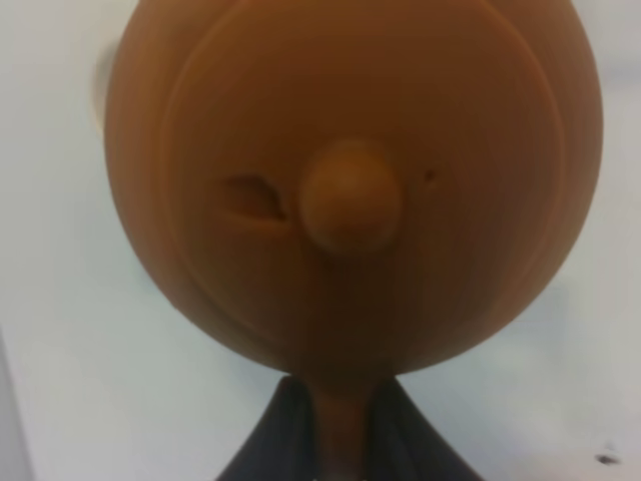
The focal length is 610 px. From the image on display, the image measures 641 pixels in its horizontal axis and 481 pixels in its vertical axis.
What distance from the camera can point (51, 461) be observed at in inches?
14.35

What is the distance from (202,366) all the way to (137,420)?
0.06 meters

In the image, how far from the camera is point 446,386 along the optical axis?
276 mm

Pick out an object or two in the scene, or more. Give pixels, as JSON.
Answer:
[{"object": "brown teapot", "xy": [351, 150]}]

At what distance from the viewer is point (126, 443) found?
1.093 ft

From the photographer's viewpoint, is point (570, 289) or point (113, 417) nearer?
point (570, 289)

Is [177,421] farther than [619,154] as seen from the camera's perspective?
Yes

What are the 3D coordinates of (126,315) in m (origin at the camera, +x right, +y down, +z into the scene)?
(-0.103, 0.037, 0.316)

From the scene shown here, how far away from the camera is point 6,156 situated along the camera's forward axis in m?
0.32

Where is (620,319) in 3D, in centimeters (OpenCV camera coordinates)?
(11.4, 2.9, 23.7)

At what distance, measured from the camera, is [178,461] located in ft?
1.05

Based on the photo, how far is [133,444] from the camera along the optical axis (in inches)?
13.05

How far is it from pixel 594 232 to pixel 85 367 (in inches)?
10.47

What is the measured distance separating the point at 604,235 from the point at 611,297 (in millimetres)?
24

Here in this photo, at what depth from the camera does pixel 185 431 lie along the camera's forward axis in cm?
31.8

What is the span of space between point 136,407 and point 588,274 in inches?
9.20

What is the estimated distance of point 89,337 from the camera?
330 millimetres
